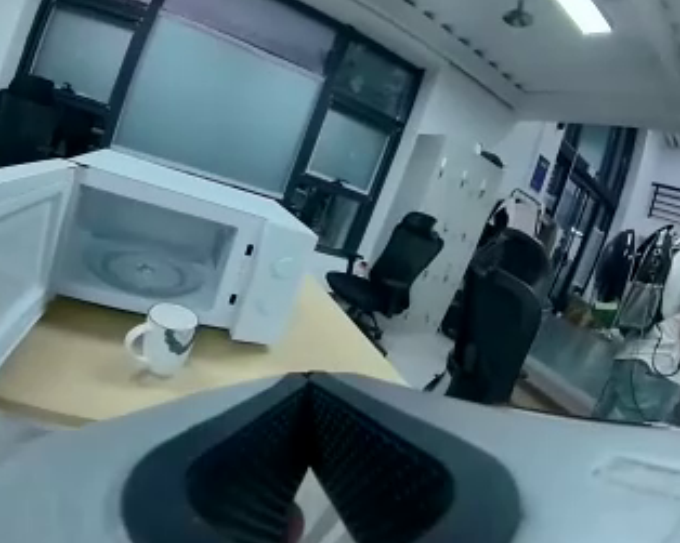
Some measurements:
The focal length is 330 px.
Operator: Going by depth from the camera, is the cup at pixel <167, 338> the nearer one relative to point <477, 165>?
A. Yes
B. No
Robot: A
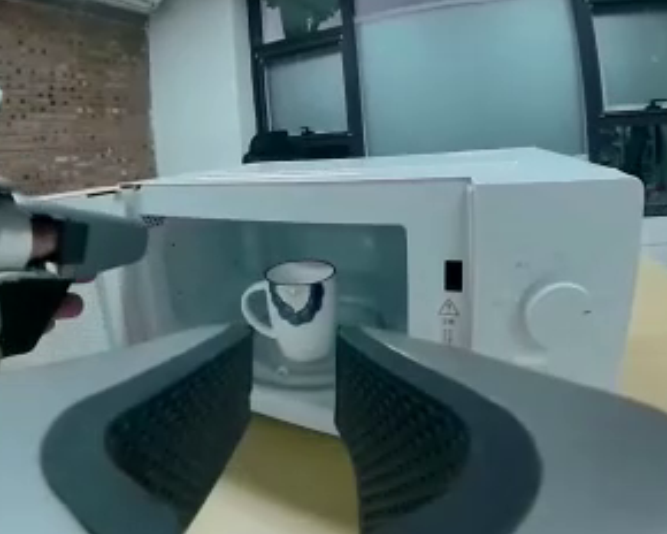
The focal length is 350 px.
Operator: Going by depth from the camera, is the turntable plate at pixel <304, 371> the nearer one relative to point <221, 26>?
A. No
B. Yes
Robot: B
